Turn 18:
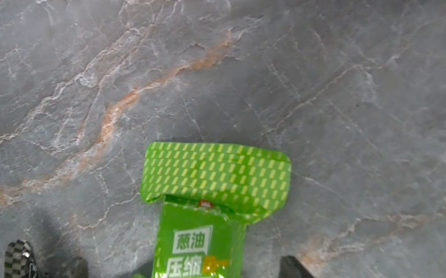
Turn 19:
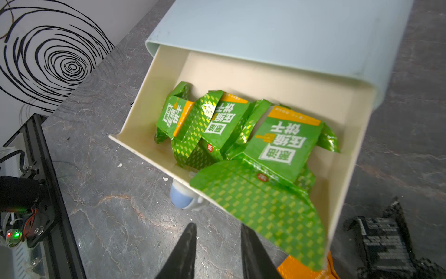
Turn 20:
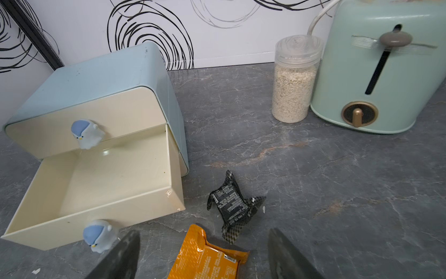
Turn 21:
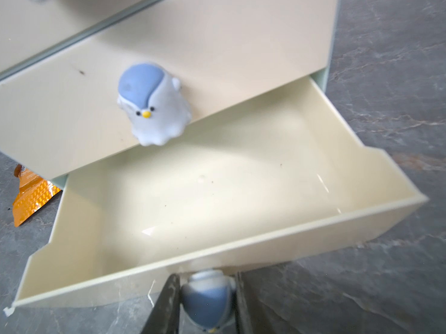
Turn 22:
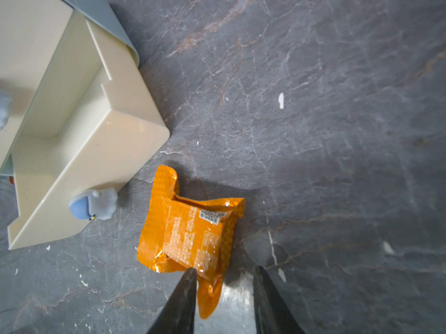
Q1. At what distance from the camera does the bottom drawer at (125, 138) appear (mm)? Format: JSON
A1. {"answer_mm": 126}

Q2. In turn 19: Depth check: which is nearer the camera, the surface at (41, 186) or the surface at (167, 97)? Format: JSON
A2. {"answer": "surface at (167, 97)"}

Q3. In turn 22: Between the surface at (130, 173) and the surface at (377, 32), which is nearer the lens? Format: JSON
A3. {"answer": "surface at (377, 32)"}

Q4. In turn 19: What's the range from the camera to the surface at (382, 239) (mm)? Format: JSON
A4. {"answer_mm": 151}

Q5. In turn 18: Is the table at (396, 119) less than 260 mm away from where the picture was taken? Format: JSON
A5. {"answer": true}

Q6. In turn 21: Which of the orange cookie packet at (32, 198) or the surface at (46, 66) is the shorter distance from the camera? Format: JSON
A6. {"answer": "surface at (46, 66)"}

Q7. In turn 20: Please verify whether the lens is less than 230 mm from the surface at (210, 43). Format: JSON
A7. {"answer": false}

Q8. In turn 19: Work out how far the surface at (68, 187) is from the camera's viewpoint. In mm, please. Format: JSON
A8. {"answer_mm": 339}

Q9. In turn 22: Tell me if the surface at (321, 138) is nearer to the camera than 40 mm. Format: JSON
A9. {"answer": false}

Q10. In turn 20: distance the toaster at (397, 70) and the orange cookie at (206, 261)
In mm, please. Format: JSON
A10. {"answer_mm": 296}

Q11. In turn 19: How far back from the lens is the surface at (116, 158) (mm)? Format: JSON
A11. {"answer_mm": 324}

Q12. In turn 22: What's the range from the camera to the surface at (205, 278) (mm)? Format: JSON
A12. {"answer_mm": 100}

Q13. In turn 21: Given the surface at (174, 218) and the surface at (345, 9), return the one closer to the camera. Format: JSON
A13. {"answer": "surface at (174, 218)"}

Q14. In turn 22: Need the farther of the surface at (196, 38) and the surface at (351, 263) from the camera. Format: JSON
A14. {"answer": "surface at (196, 38)"}

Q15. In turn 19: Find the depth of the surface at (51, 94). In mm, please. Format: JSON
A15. {"answer_mm": 513}

